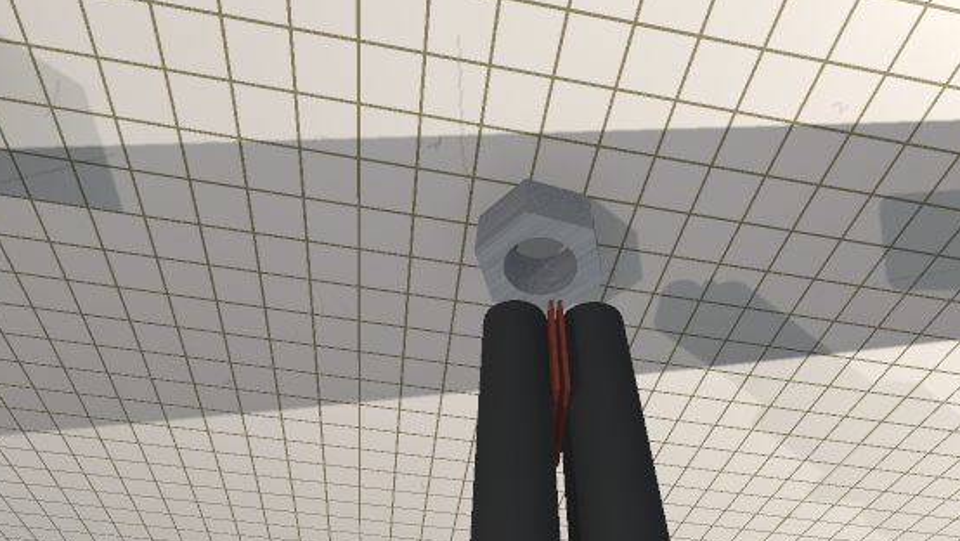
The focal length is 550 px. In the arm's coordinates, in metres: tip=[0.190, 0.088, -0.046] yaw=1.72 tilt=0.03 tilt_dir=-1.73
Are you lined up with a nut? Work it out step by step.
Nut: pixel (539, 219)
Spot straight below the gripper: (547, 229)
Error right in the picture ≈ -0.003 m
Error up in the picture ≈ 0.002 m
Picture right, in the arm's axes = (cos(yaw), sin(yaw)) = (cos(1.72), sin(1.72)) = (-0.149, 0.989)
Picture up, in the arm's axes = (-sin(yaw), cos(yaw)) = (-0.989, -0.149)
Move = error right · picture right + error up · picture up = -0.003 · (-0.149, 0.989) + 0.002 · (-0.989, -0.149) = (-0.002, -0.003) m
New position = tip + move = (0.190, 0.088) + (-0.002, -0.003) = (0.188, 0.085) m
Length of the move = √((-0.002)² + (-0.003)²) = 0.004 m
Lined up (within 0.02 m)? 0.004 < 0.02, so yes
